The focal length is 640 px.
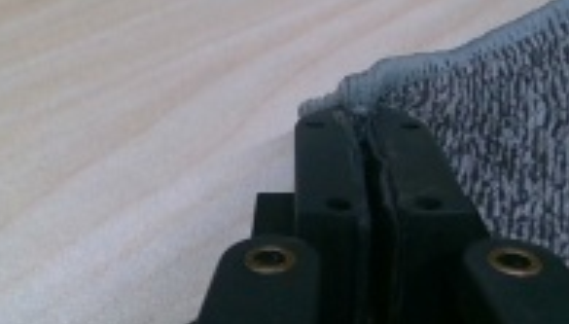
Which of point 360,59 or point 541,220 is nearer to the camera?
point 541,220

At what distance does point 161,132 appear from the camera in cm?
14.1

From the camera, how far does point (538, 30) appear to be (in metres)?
0.134

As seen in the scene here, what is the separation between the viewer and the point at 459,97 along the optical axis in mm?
125

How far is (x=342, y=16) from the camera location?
0.158 metres

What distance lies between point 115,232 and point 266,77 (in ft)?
0.161

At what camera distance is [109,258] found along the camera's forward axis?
126mm

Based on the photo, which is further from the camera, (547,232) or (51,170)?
(51,170)

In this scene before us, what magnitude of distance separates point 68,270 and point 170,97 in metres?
0.044

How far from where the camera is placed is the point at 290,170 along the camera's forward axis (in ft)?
0.447

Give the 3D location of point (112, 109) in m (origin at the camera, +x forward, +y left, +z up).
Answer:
(0.145, 0.039, 0.012)

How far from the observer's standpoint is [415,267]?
78mm

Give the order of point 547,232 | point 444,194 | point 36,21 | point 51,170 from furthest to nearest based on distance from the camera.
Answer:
point 36,21
point 51,170
point 547,232
point 444,194

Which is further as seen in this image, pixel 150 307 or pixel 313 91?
pixel 313 91

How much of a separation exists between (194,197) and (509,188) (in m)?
0.063

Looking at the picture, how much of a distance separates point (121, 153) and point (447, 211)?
0.083 meters

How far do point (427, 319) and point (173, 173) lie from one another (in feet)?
0.237

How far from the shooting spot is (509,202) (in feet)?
0.380

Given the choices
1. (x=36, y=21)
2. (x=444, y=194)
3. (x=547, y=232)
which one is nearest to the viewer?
(x=444, y=194)

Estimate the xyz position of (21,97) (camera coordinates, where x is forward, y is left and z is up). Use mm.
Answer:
(147, 60, 15)

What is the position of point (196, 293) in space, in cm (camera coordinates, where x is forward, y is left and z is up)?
(12.2, 1.6, -2.5)

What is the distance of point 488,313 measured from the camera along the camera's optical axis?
2.55 inches

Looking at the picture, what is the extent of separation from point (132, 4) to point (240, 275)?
11.1 centimetres
